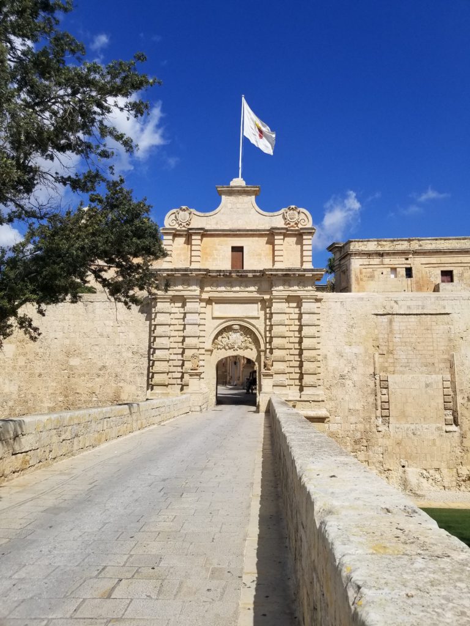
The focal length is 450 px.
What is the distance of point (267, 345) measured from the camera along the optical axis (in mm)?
17875

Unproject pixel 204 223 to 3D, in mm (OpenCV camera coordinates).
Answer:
(-1267, -3751, 18719)

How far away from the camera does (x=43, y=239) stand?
20.5 feet

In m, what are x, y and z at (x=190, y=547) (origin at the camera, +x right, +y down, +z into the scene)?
(-0.37, 1.94, 3.70)

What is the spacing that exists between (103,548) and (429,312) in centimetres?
1605

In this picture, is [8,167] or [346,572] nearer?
[346,572]

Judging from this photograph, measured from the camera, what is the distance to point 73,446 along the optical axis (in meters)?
7.30

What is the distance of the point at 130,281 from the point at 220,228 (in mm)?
9045

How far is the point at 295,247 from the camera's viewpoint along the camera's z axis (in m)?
18.2

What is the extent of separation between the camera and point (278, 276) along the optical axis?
58.1 ft

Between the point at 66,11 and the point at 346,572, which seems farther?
the point at 66,11

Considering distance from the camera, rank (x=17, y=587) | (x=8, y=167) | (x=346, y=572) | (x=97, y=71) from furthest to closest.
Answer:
(x=97, y=71) → (x=8, y=167) → (x=17, y=587) → (x=346, y=572)

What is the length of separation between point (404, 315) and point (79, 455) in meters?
13.5

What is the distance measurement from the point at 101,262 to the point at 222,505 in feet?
64.1

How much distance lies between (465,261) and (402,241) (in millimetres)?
3693

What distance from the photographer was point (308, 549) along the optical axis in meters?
2.16

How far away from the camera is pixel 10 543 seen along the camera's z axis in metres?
3.72

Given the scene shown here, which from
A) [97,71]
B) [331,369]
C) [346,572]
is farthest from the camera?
[331,369]

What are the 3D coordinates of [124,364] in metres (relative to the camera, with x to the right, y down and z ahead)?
(-4.48, 2.07, 18.14)

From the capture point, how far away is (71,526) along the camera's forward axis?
4129mm

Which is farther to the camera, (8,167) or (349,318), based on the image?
(349,318)

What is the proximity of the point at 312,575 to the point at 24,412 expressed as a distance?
18967 mm

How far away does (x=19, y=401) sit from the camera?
18547 mm
